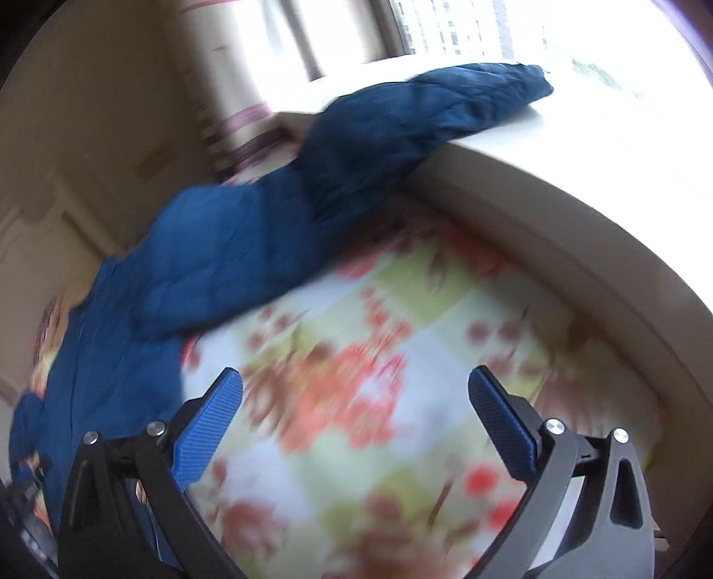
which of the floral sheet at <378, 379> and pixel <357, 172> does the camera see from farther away pixel <357, 172>
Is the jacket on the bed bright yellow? No, the jacket is dark blue.
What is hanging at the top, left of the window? A curtain.
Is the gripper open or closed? It's open.
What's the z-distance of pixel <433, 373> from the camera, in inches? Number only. 5.3
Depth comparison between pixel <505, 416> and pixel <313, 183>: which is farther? pixel <313, 183>
